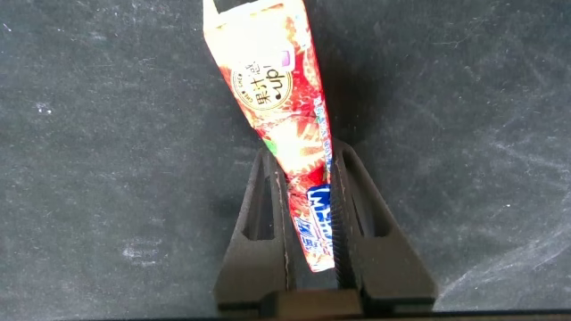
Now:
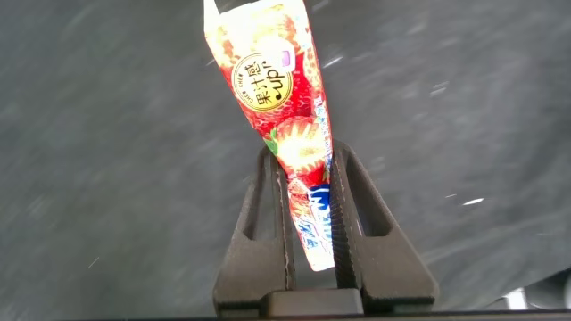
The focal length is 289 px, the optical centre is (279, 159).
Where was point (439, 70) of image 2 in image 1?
out of view
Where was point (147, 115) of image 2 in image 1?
[478, 69]
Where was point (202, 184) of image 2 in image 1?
[454, 187]
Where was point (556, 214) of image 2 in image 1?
out of view
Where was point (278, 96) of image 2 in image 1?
moved
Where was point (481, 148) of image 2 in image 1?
out of view
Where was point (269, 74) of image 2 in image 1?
moved
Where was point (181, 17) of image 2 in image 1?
out of view
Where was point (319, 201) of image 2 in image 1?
moved
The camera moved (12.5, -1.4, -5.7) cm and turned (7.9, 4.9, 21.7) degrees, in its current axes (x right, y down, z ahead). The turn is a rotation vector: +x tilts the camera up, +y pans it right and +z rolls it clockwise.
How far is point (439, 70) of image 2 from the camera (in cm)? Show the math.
Same point in image 1: out of view, so can't triangulate
Depth by eye ≈ 22.9 cm
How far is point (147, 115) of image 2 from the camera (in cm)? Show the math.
Same point in image 1: (478, 69)
Lens distortion: small
Without the rotation = (478, 69) rotated by (-7.9, -4.9, -21.7) degrees = (401, 57)
Parallax in x = 401 - 147 = 254 px
Pixels from centre = 401 - 279 = 122 px
Depth = (focal length × move right - pixels from centre × move ahead) / parallax = (289 × 12.5 - 122 × (-5.7)) / 254 = (3612.5 - (-695.4)) / 254 = 4307.9 / 254 = 17.0 cm
